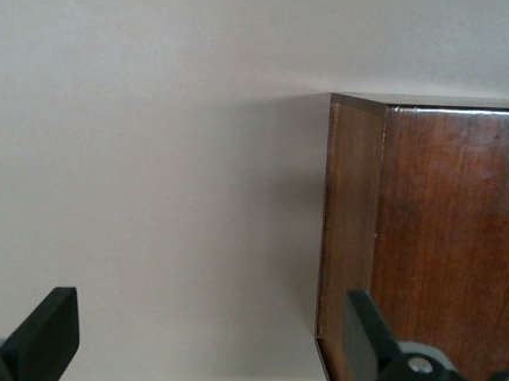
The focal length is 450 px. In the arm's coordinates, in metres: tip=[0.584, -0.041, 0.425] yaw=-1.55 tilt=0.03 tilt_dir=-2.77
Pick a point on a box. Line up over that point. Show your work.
Box: pixel (479, 242)
Spot straight below the gripper: (228, 152)
Gap right in the picture ≈ 0.221 m
Gap up in the picture ≈ -0.055 m
Picture right, in the arm's axes = (cos(yaw), sin(yaw)) = (cos(-1.55), sin(-1.55)) = (0.021, -1.000)
Picture up, in the arm's axes = (-sin(yaw), cos(yaw)) = (1.000, 0.021)
Move = gap right * picture right + gap up * picture up = 0.221 * (0.021, -1.000) + (-0.055) * (1.000, 0.021) = (-0.050, -0.222) m
Goal = tip + move = (0.584, -0.041) + (-0.050, -0.222) = (0.534, -0.263) m
Length of the move = sqrt((-0.050)^2 + (-0.222)^2) = 0.228 m
Already lined up (within 0.02 m)? 0.228 >= 0.02, so no
